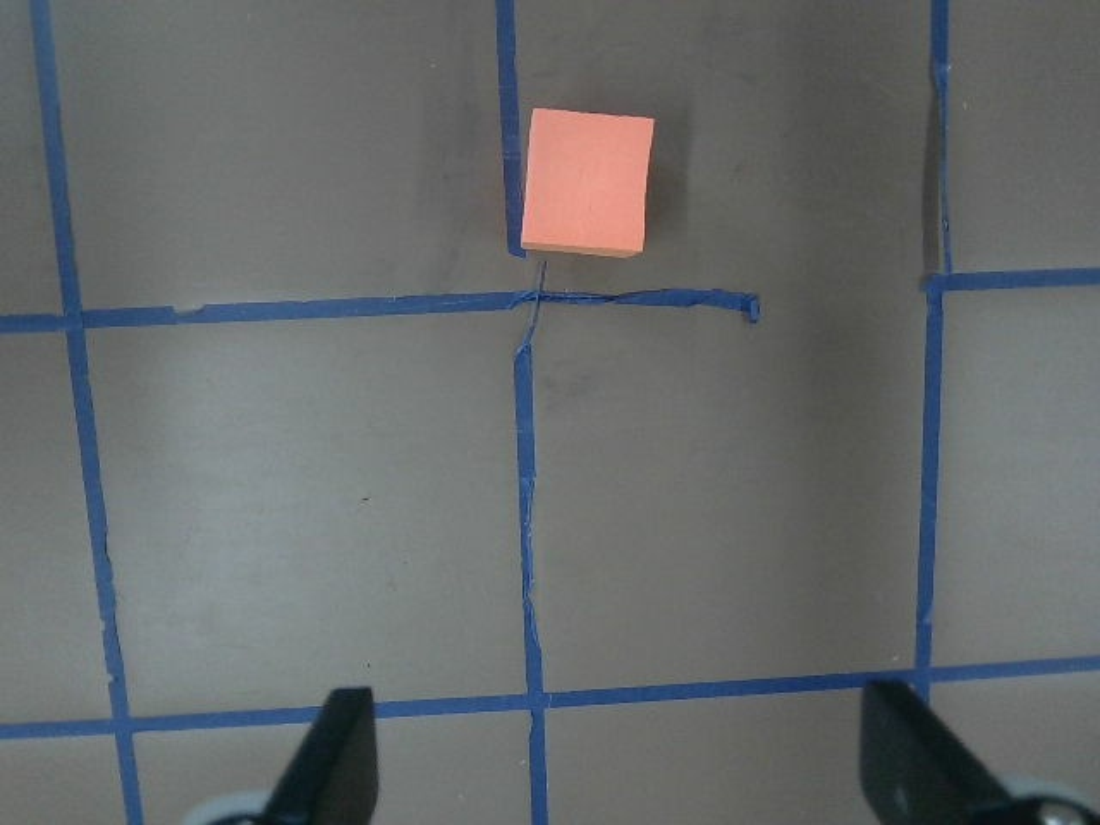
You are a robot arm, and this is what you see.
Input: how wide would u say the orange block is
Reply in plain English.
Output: Around 5.7 centimeters across.
